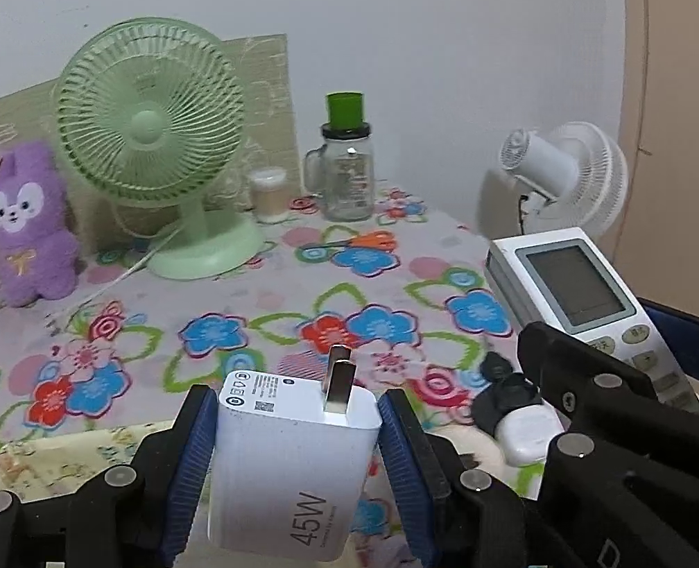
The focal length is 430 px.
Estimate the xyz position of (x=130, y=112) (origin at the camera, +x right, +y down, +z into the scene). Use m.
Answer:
(-0.208, -0.170, 0.351)

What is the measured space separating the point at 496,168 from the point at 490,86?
0.199m

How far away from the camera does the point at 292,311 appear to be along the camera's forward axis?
454 millimetres

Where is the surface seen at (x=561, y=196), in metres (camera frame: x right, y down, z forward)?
(0.443, -0.177, 0.794)

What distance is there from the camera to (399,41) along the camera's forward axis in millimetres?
671

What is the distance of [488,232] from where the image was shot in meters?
1.024

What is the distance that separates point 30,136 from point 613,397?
670 mm

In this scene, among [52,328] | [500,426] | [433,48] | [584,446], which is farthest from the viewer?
[433,48]

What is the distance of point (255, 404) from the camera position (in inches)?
4.30

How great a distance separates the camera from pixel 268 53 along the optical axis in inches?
22.81

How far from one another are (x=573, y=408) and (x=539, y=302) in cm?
4.3

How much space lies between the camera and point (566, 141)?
0.804 m

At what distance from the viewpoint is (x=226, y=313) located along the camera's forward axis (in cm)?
45.4

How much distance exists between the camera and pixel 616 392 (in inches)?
3.06

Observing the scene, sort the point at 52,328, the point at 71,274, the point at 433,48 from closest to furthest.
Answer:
the point at 52,328
the point at 71,274
the point at 433,48

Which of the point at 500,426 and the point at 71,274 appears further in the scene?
the point at 71,274

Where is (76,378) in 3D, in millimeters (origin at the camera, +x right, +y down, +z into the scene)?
(-275, 98, 362)

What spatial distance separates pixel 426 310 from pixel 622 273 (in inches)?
45.14

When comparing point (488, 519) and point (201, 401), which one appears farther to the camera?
point (201, 401)

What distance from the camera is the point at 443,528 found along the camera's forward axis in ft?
0.229

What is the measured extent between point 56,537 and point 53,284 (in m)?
0.538

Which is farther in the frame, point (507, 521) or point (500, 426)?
point (500, 426)

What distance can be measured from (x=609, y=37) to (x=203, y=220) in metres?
1.225
